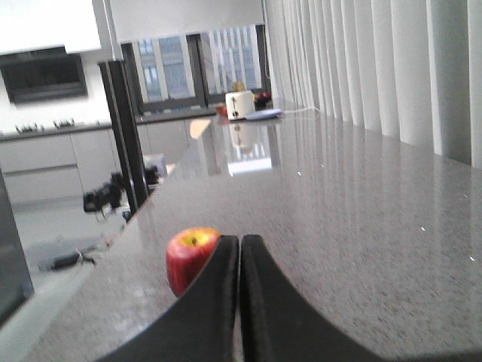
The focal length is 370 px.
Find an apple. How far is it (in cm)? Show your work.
Location: (190, 259)
Edges: (168, 279), (205, 228)
Size in pixels = sqrt((205 - 168)^2 + (279 - 228)^2) = 63 px
Real size: about 6.3 cm
Depth = focal length * real size / size in pixels = 370 * 6.3 / 63 = 37.0 cm
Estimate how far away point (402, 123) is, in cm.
101.9
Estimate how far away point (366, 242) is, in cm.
46.5
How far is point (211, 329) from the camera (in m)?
0.072
